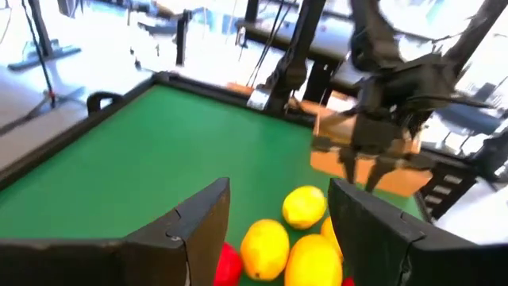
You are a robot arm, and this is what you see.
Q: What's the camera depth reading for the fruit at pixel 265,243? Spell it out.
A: Thirty-three centimetres.
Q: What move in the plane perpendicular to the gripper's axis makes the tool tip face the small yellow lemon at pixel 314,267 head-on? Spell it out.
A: Right: six centimetres; down: nineteen centimetres.
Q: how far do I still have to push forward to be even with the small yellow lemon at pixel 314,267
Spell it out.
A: Fifteen centimetres.
